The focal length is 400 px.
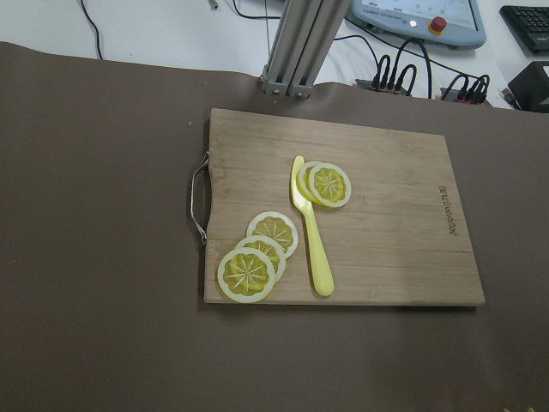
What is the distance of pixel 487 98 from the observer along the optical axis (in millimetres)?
807

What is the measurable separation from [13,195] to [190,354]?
0.807 ft

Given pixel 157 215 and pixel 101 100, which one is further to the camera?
pixel 101 100

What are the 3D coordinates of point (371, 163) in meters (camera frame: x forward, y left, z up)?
(0.518, -0.126, 0.058)

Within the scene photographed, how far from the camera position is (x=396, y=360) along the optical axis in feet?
1.434

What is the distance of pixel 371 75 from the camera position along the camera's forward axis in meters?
0.756

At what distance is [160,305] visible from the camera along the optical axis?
40.3cm

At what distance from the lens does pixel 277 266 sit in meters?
0.422

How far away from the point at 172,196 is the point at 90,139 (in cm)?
11.6

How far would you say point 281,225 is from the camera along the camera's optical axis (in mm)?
448

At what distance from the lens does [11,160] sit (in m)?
0.426

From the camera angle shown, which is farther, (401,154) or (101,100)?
(401,154)

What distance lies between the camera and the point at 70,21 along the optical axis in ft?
2.141

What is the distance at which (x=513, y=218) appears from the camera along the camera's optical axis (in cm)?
55.9

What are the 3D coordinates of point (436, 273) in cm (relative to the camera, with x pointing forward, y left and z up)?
(47.4, -19.2, -7.7)

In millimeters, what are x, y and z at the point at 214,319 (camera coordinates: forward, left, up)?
(410, 62, -114)

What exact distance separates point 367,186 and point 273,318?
0.203 m

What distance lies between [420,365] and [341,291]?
0.397ft

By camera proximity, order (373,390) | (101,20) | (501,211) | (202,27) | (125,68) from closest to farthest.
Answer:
(373,390)
(125,68)
(501,211)
(101,20)
(202,27)

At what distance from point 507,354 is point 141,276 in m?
0.430

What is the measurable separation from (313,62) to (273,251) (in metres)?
0.246

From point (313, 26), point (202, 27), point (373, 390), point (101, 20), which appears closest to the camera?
point (373, 390)
